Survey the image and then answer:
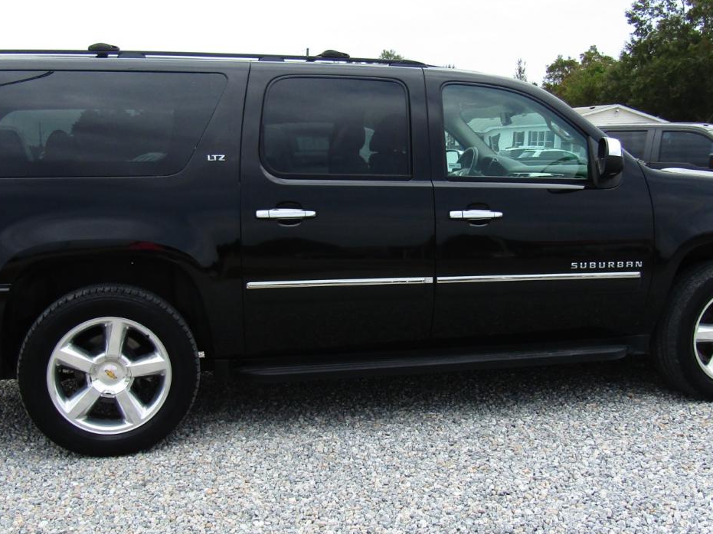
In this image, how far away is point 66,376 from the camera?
3.95 m

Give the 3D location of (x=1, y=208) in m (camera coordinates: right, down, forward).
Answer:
(-1.53, -0.25, 3.34)

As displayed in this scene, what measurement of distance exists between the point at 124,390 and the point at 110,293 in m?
0.45

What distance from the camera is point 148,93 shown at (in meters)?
3.59

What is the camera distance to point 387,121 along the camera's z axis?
3.85 m

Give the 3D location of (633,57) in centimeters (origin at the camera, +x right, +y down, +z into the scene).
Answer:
(1781, -1346, 5086)

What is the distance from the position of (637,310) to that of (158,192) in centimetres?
255

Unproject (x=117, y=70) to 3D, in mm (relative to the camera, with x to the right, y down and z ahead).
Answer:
(-1101, -907, 3580)

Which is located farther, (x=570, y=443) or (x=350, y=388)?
(x=350, y=388)

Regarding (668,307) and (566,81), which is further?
(566,81)

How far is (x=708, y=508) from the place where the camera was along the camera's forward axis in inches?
120

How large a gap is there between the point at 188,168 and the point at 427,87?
1.27 m

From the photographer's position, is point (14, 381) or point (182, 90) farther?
point (14, 381)

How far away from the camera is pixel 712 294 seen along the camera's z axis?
4.21 meters

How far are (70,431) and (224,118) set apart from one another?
160 cm

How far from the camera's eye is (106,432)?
3502 millimetres

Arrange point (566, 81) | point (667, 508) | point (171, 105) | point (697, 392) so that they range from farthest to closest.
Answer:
point (566, 81) → point (697, 392) → point (171, 105) → point (667, 508)

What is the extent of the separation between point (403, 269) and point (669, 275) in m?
1.49

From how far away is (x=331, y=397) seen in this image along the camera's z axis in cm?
441

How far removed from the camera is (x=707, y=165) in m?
10.5

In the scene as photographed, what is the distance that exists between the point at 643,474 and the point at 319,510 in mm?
1417

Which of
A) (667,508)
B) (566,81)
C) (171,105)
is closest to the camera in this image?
(667,508)

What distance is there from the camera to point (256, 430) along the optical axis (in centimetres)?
390
